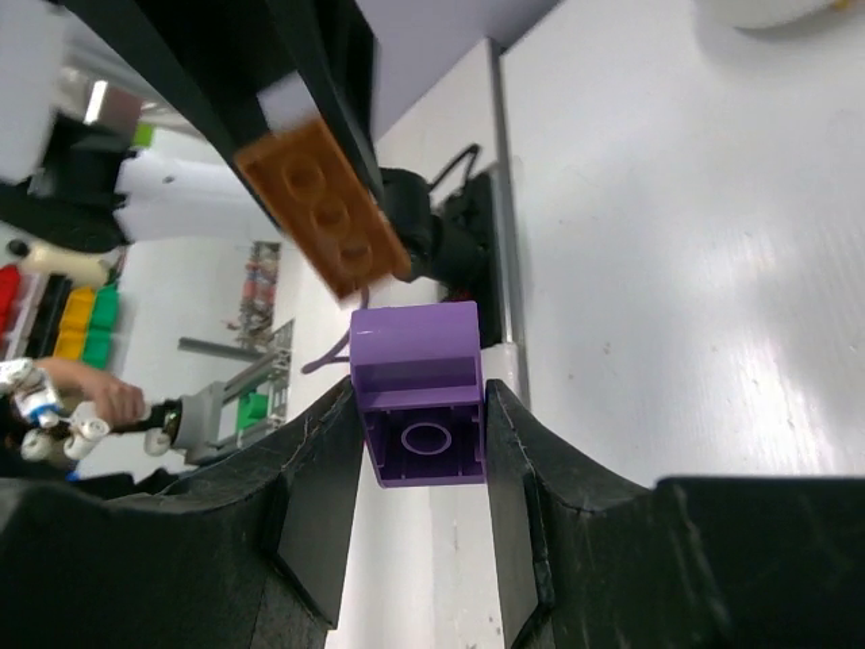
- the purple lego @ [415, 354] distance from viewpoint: 126 millimetres
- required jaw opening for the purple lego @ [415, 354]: 31 millimetres
